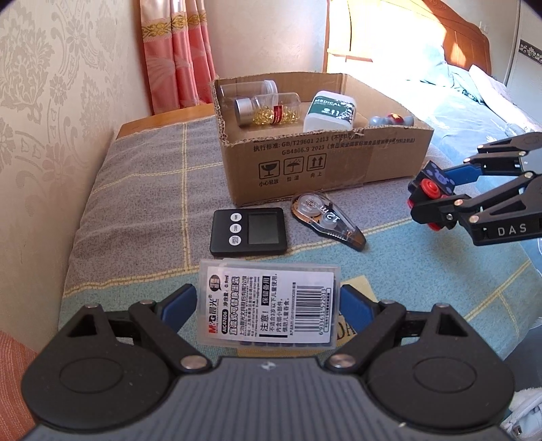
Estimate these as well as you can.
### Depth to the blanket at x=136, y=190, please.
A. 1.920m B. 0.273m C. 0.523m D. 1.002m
B.

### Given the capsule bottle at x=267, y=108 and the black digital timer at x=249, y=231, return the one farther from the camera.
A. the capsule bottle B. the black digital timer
A.

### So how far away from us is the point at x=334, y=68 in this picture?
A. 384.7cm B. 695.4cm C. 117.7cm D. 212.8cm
C.

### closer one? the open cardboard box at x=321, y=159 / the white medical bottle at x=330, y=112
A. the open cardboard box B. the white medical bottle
A.

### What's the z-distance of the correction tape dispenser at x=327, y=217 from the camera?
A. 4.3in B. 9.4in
B.

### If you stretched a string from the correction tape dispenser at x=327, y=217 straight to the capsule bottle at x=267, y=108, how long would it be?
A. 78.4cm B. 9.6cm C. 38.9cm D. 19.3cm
D.

